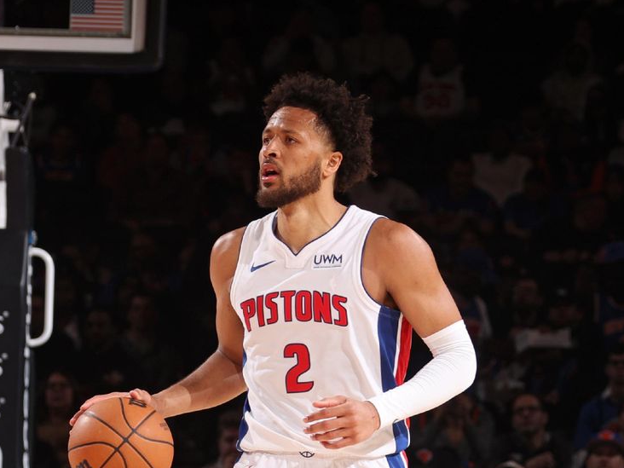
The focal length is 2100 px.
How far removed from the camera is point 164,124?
16.5m

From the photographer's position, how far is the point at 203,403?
6825 mm

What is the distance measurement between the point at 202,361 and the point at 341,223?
6.63 m

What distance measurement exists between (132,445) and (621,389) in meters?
6.83

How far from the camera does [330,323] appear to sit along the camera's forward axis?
626cm

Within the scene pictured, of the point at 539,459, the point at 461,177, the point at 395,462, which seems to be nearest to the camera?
the point at 395,462

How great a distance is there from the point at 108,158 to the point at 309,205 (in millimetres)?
9050

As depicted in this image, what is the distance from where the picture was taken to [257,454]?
6.29 metres

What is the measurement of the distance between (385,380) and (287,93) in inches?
48.9

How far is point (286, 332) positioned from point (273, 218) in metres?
0.78

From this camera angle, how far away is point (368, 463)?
19.9ft

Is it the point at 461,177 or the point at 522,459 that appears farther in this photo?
the point at 461,177

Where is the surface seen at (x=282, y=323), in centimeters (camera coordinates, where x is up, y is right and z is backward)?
(-27, -9, -635)

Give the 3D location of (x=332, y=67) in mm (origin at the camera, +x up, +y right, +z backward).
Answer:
(1339, 161, -16895)

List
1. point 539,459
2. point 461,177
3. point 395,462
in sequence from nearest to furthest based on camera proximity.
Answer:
point 395,462
point 539,459
point 461,177

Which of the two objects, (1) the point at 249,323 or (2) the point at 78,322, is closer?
(1) the point at 249,323

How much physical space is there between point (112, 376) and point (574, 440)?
2.80 metres

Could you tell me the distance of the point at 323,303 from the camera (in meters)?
6.31

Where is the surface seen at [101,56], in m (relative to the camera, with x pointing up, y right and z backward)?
(0.58, -0.69, -6.88)

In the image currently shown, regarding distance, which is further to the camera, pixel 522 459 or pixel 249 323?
pixel 522 459

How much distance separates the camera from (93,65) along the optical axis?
269 inches

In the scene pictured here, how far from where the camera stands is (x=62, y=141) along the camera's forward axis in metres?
15.5

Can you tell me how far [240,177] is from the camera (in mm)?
15421
